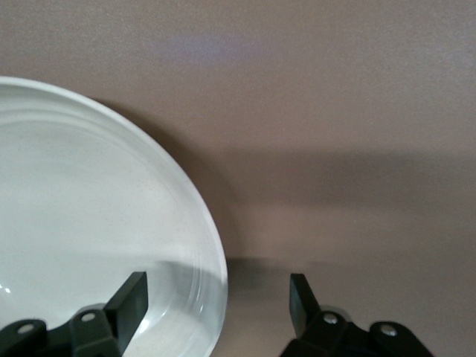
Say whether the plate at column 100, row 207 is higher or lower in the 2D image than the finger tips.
Higher
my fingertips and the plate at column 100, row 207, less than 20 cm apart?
Yes
